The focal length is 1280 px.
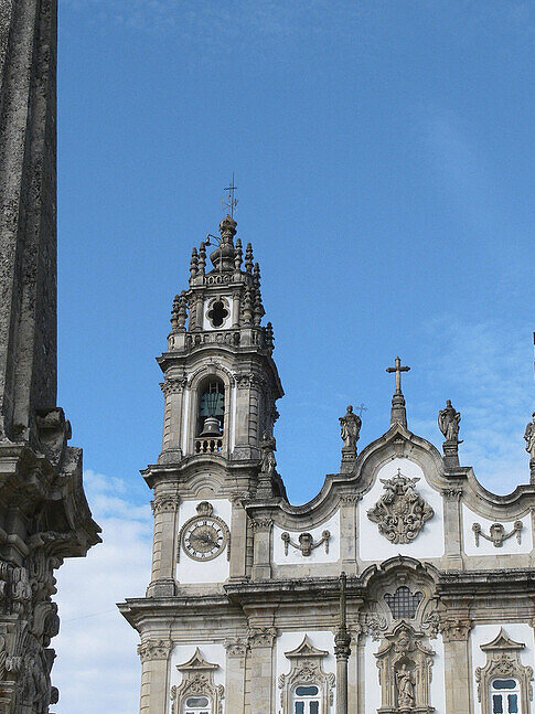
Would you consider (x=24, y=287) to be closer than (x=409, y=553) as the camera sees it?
Yes

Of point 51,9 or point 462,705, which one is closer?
point 51,9

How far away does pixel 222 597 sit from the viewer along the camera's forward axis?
34.7 meters

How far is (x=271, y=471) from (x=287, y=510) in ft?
4.22

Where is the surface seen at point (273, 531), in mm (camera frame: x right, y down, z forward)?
(152, 4805, 35065)

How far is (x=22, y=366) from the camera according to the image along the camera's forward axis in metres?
9.19

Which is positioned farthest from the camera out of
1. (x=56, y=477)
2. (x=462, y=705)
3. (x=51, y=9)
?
(x=462, y=705)

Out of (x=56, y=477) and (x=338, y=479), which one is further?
(x=338, y=479)

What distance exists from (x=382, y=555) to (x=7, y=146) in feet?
84.0

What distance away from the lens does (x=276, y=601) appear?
33.9 m

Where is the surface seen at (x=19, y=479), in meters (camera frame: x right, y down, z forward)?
(-1.63, 0.80, 8.38)

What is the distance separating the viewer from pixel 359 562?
3413cm

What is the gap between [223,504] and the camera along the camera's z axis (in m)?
36.4

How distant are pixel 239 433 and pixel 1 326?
92.7 feet

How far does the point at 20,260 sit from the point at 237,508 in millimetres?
27108

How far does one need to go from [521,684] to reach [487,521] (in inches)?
177

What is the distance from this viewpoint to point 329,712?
107ft

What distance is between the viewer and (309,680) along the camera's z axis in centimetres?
3319

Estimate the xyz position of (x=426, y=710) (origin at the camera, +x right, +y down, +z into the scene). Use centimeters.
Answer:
(399, 886, 3172)

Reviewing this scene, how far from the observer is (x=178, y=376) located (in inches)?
1518

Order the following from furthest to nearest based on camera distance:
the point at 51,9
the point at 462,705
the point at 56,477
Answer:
the point at 462,705, the point at 51,9, the point at 56,477

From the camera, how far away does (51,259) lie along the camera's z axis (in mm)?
10205

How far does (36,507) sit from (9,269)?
1.79 metres
